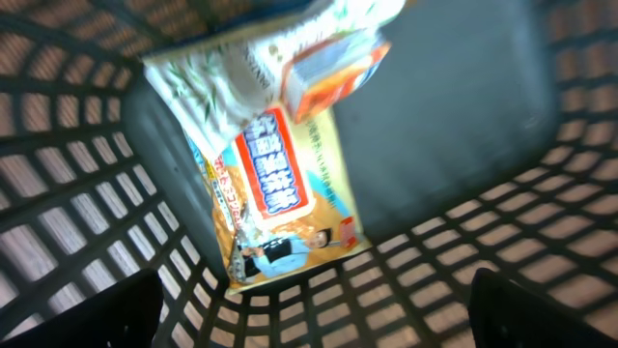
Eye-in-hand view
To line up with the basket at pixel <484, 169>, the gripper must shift right.
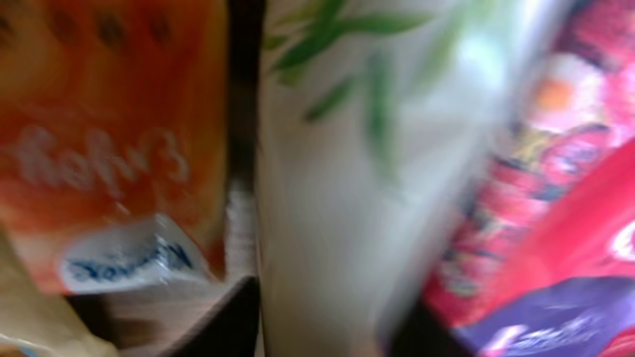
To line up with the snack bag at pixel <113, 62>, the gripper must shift left.
